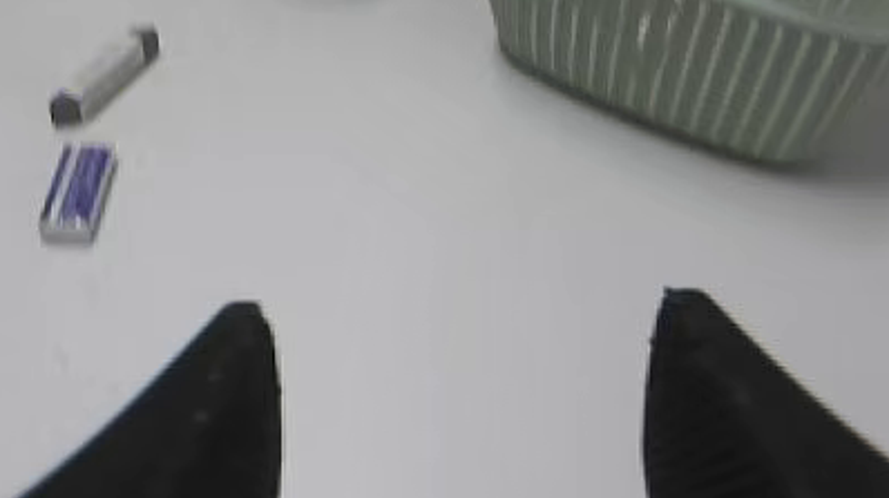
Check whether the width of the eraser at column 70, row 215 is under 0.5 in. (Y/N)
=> N.
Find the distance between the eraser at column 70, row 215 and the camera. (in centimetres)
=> Maybe 44.7 cm.
